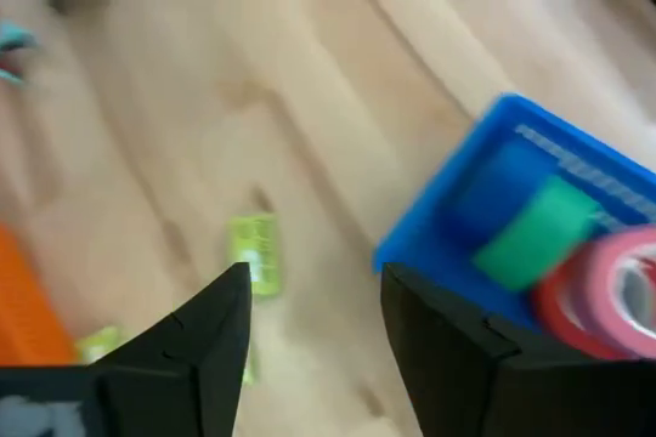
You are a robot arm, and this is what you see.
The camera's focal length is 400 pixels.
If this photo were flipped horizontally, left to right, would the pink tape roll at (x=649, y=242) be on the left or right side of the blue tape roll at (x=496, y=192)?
left

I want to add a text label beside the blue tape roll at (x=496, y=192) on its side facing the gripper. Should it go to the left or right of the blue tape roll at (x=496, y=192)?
left

